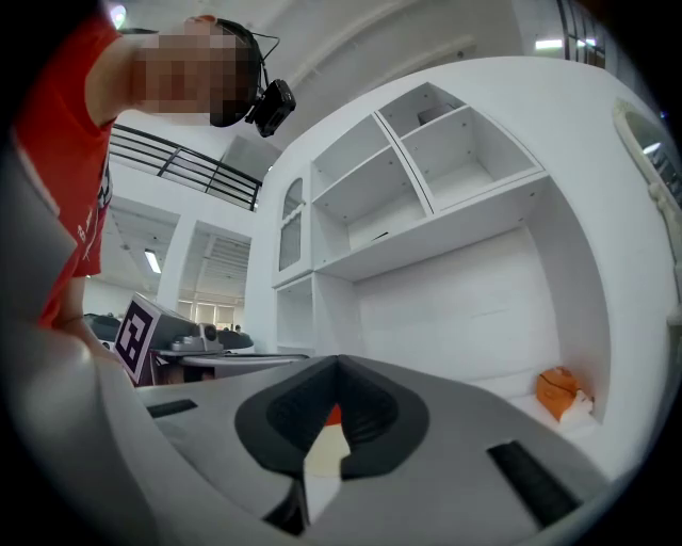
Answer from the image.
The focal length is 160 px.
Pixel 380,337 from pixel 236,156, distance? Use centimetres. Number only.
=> 388
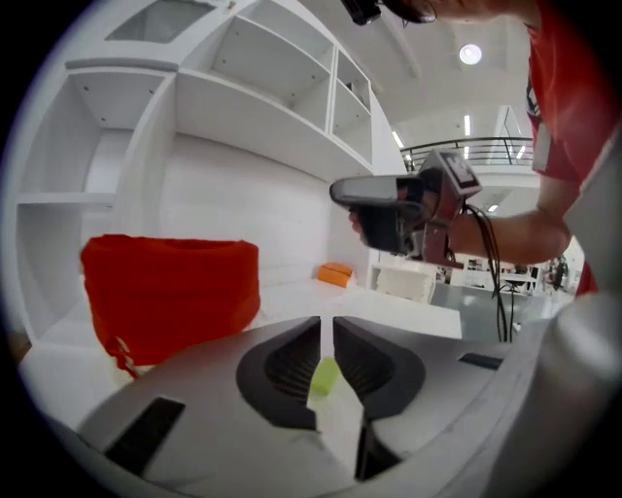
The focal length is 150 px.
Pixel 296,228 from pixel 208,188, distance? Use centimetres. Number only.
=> 34
